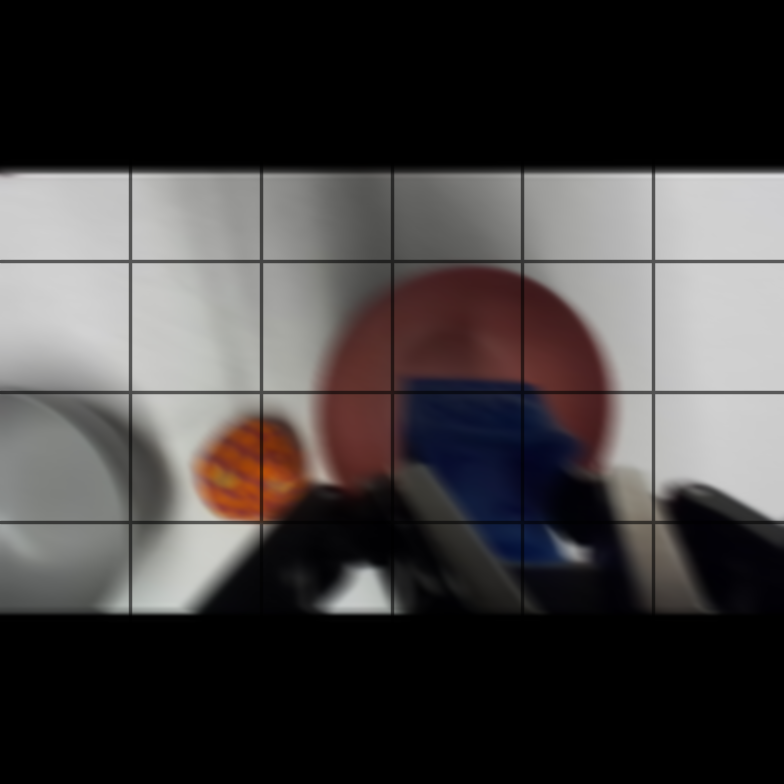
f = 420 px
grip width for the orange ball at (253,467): 6.5 centimetres
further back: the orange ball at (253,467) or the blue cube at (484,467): The orange ball
